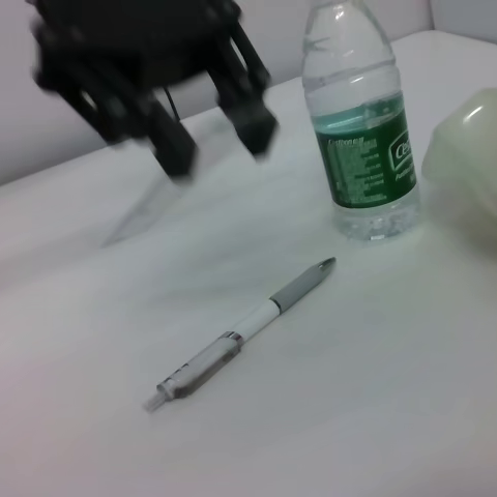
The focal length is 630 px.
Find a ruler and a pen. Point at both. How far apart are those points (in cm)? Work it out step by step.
Ruler: at (136, 211), depth ≈ 58.1 cm
Pen: at (246, 338), depth ≈ 36.9 cm
Difference across the image ≈ 15.0 cm
Depth difference = 58.1 − 36.9 = 21.2 cm
Distance = √(difference across the image² + depth difference²) = √(15.0² + 21.2²) = 26.0 cm
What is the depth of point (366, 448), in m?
0.284
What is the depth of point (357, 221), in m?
0.423
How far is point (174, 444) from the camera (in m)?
0.317
